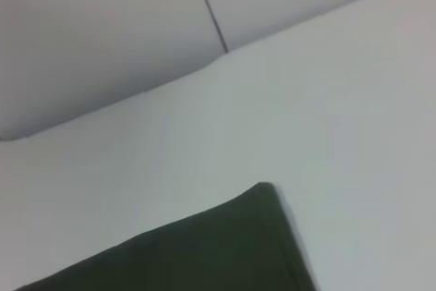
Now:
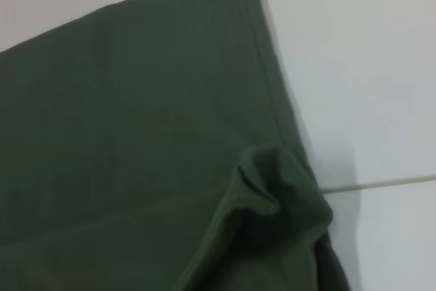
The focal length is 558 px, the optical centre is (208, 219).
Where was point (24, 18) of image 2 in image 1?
[63, 246]
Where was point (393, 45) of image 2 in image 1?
[420, 247]
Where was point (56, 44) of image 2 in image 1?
[93, 268]
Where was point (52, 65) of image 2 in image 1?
[89, 288]
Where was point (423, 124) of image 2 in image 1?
out of view
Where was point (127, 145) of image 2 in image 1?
out of view
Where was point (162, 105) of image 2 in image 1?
out of view
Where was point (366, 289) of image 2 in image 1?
out of view
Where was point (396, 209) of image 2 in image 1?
out of view
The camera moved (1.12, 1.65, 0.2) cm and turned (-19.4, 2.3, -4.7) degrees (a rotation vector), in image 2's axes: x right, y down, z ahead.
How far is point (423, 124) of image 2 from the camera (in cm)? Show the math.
Same point in image 1: out of view, so can't triangulate
Estimated depth ~ 35.4 cm
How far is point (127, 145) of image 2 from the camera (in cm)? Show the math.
Same point in image 1: out of view, so can't triangulate
Estimated depth ~ 42.3 cm
